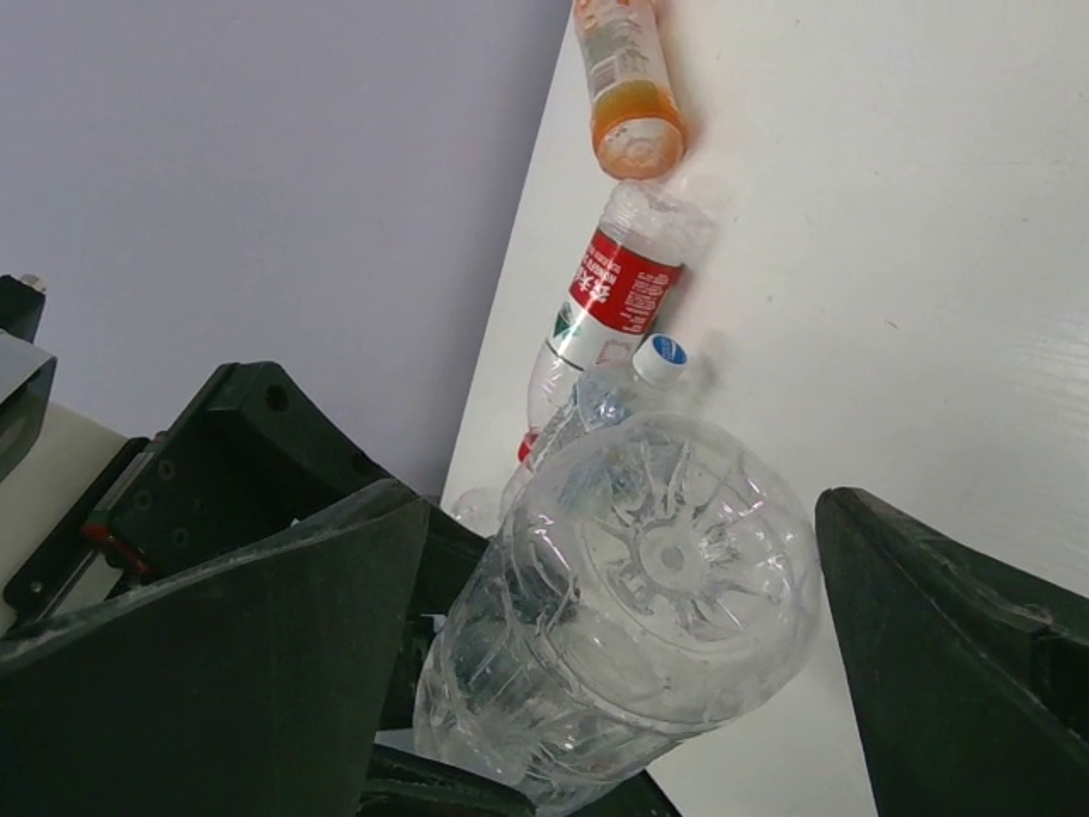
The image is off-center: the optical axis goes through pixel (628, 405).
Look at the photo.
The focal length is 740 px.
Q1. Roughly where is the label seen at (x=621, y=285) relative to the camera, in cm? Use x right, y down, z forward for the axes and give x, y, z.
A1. (-0.5, -7.9, 48.3)

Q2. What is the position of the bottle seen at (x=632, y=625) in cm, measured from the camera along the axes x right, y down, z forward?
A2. (0.1, 4.1, 13.6)

